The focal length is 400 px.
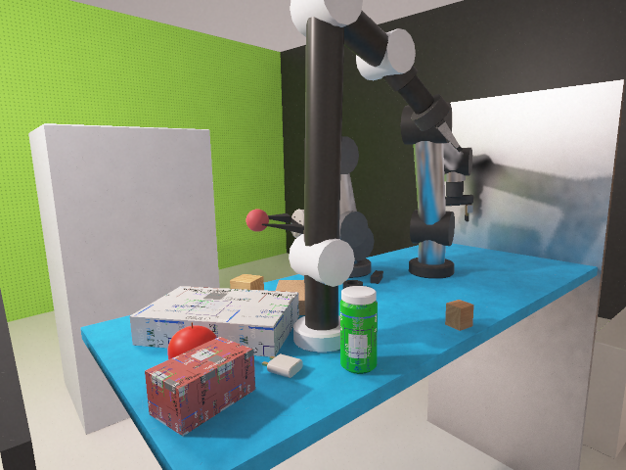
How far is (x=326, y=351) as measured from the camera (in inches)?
28.87

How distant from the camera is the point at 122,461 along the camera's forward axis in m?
1.659

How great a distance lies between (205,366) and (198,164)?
1585 millimetres

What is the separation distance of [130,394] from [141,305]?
139.8 centimetres

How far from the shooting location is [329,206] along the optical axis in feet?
2.338

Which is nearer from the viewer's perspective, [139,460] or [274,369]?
[274,369]

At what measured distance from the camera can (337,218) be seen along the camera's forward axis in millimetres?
731

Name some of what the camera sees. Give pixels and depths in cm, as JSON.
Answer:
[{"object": "ball", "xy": [257, 220], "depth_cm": 102.5}, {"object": "block", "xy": [459, 314], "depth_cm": 81.8}, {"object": "box", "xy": [221, 314], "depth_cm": 76.9}]

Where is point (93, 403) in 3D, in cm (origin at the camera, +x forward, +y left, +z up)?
(182.6, 99.9, -76.7)

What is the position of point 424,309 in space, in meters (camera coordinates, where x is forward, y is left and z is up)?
(0.938, -0.259, -0.175)

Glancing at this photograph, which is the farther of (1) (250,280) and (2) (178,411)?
(1) (250,280)

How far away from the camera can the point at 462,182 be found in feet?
4.897

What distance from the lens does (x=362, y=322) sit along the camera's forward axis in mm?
641

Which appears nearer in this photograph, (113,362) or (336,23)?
(336,23)

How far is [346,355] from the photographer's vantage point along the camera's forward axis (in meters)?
0.661

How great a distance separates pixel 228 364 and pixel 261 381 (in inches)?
3.87

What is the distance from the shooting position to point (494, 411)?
5.281ft

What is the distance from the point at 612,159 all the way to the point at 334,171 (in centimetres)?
100.1
